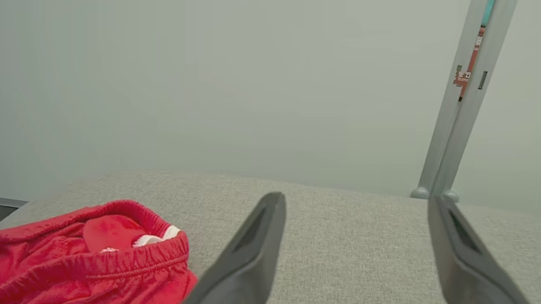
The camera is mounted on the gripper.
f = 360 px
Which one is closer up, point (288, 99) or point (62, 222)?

point (62, 222)

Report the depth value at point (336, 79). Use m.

roughly 0.677 meters

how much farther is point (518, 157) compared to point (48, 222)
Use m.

roughly 0.354 meters

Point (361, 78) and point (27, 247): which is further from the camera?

point (361, 78)

